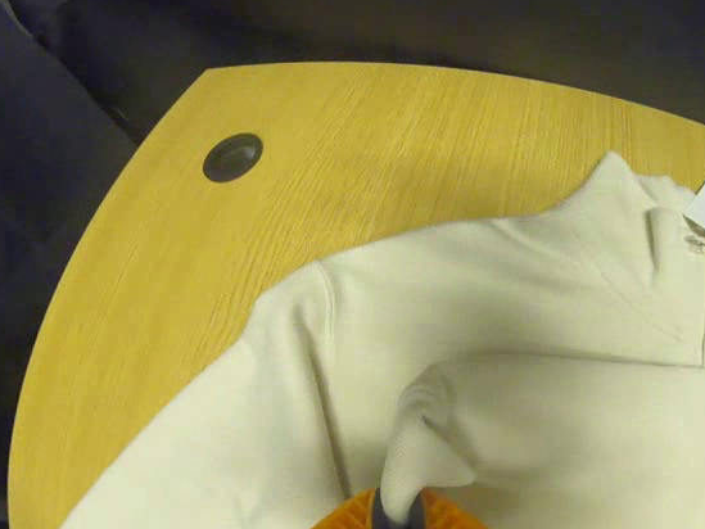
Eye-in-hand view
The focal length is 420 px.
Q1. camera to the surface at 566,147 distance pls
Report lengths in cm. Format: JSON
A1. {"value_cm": 26.5}

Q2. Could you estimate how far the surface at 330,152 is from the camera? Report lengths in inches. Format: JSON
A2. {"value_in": 12.1}

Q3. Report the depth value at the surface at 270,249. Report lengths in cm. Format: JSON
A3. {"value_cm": 27.5}

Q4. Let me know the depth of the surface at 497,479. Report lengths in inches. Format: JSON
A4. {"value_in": 6.4}

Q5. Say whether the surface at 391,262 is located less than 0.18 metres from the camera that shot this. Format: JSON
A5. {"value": false}

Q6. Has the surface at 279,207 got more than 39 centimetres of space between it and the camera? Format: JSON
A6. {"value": false}

